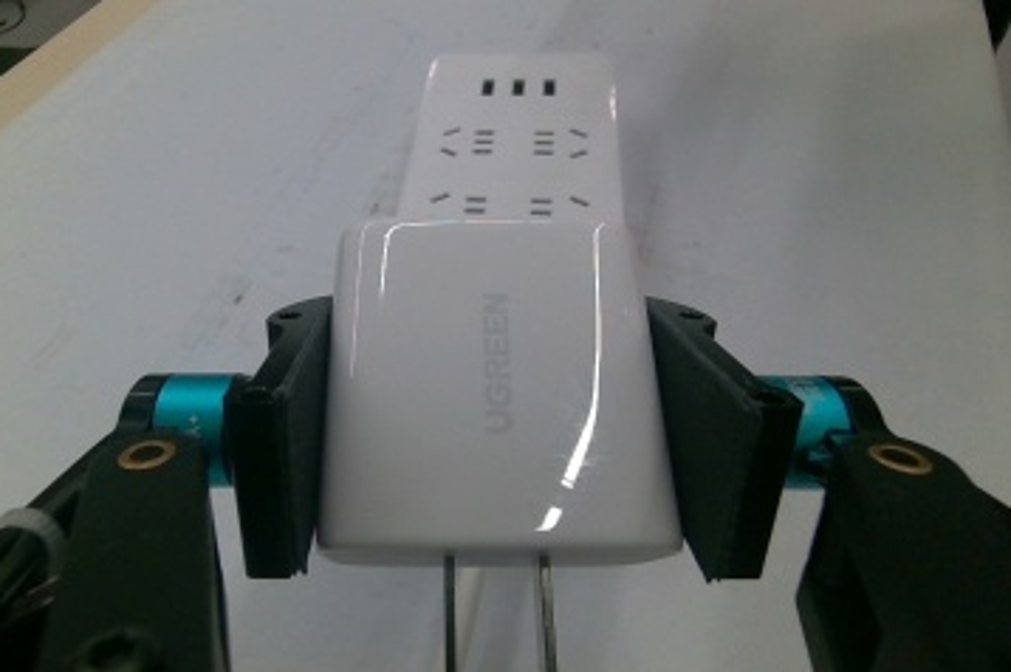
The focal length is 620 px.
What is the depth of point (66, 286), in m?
0.274
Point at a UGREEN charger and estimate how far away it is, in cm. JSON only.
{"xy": [498, 464], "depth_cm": 8.6}
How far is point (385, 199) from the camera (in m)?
0.291
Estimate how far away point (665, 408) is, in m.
0.091
